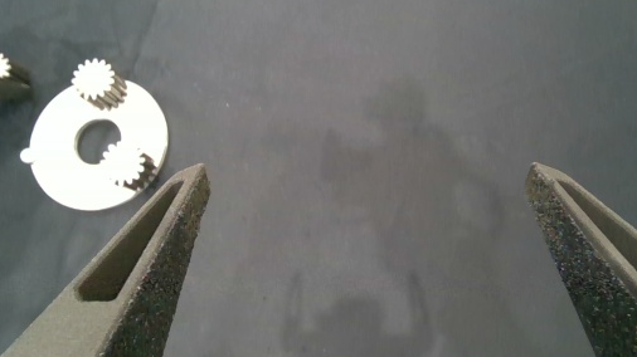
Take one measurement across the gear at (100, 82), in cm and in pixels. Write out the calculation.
True size ≈ 3.7 cm
Opposite edges: (85, 98), (113, 71)
Apparent size = √((113 - 85)² + (98 - 71)²) = 39 px
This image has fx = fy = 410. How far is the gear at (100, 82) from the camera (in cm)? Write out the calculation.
Distance from the camera = focal length · true size / apparent size = 410 · 3.7 / 39 = 38.9 cm
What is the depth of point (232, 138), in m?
0.41
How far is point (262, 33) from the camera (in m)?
0.43
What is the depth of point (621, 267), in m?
0.08
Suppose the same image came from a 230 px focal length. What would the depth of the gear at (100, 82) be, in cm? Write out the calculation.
Distance from the camera = focal length · true size / apparent size = 230 · 3.7 / 39 = 21.8 cm
